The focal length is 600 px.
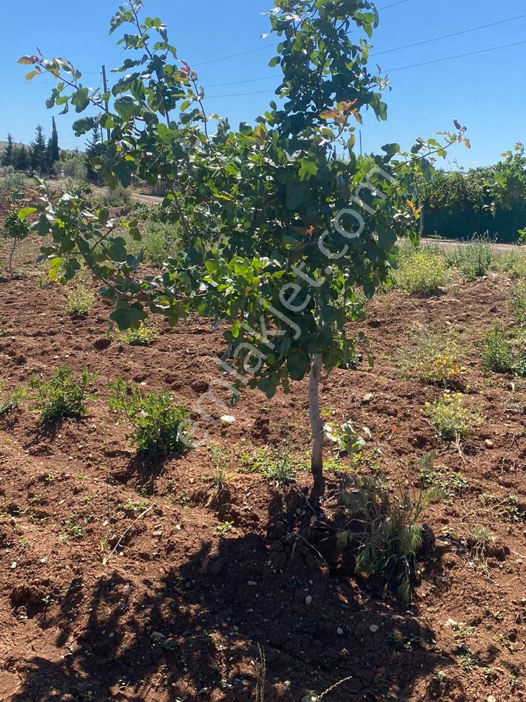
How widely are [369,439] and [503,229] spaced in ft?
62.5

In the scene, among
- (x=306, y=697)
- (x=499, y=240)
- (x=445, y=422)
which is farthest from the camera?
(x=499, y=240)

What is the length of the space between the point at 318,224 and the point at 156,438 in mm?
1898

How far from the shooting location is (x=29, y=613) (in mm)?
2647

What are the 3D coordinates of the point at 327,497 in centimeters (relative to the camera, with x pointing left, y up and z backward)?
(-36, -82, -338)

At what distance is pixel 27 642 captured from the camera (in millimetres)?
2467

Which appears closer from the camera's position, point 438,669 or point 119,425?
point 438,669

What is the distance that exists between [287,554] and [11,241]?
12451 mm

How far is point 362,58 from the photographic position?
2889 millimetres

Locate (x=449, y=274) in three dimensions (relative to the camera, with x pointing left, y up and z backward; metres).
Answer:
(-2.91, 1.20, -9.13)

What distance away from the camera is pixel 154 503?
3385mm

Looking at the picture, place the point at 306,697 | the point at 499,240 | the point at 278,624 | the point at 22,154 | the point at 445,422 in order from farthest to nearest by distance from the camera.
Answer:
1. the point at 22,154
2. the point at 499,240
3. the point at 445,422
4. the point at 278,624
5. the point at 306,697

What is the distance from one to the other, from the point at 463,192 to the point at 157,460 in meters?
19.8

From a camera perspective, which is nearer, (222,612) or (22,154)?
(222,612)

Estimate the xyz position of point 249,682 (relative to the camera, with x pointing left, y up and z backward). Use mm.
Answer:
(46, -1197, -2245)

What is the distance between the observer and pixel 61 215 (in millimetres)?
2491

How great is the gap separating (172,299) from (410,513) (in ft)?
5.19

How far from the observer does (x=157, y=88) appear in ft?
9.41

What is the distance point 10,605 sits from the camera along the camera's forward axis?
2.67 metres

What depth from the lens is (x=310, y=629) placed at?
8.36ft

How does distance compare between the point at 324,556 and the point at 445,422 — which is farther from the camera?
the point at 445,422

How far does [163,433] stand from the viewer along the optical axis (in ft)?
12.8

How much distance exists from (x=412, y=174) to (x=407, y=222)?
0.28 m
